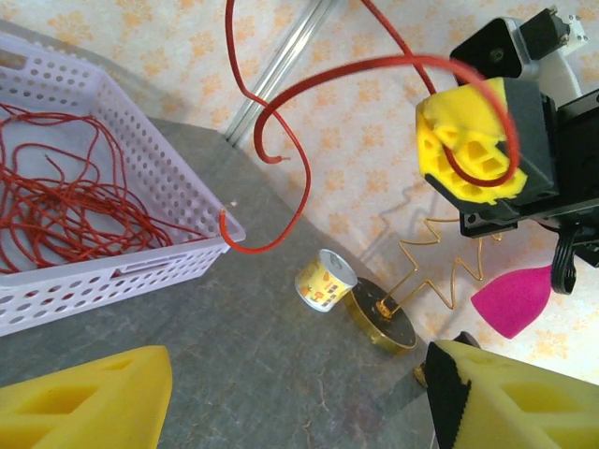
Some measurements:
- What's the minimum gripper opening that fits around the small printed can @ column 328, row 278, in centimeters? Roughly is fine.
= 7
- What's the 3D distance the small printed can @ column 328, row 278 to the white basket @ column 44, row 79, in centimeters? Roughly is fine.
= 45
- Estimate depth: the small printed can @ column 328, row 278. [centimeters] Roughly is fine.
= 53
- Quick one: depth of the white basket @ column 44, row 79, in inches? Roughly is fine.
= 18
